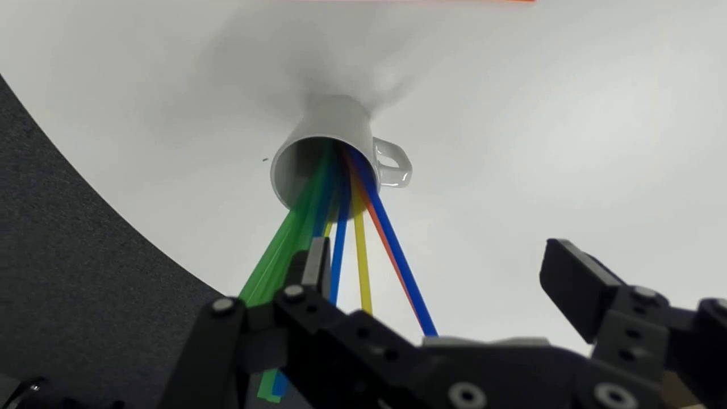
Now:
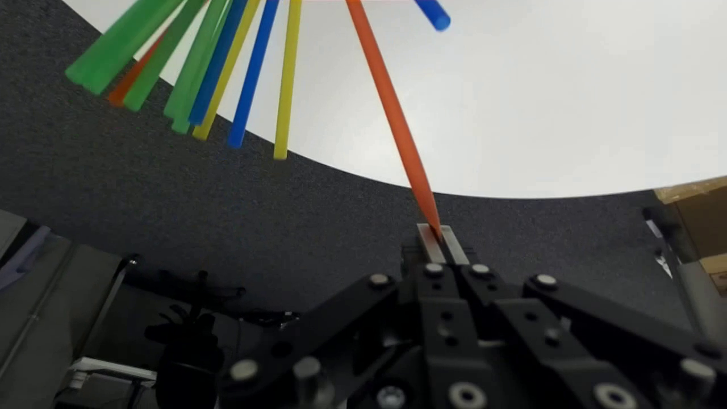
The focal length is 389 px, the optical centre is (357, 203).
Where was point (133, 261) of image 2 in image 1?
[34, 387]
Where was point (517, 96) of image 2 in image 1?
[482, 300]
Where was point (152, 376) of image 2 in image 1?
out of view
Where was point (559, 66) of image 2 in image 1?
[516, 283]
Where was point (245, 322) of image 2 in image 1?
out of view
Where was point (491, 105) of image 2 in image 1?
[461, 304]
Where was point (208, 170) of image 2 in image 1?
[155, 292]
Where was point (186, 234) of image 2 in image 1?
[110, 358]
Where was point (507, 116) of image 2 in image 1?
[473, 313]
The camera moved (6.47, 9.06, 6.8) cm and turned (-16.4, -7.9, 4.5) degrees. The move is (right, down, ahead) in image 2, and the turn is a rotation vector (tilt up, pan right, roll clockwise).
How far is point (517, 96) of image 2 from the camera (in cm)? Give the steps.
Match in image 1: (482, 300)
Lens distortion: small
Corrected for the turn = (482, 300) rotated by (16.4, 7.9, -4.5) degrees = (543, 176)
Disparity in y = 176 - 96 = 80 px
Pixels from centre = 176 - 203 = -27 px
Depth = (focal length × move down - pixels from centre × move ahead) / disparity = (389 × 9.06 - (-27) × 6.8) / 80 = (3524.34 - (-183.6)) / 80 = 3707.94 / 80 = 46.3 cm
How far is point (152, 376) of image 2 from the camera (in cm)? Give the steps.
Match in image 1: out of view, so can't triangulate
Depth by eye ≈ 257.6 cm
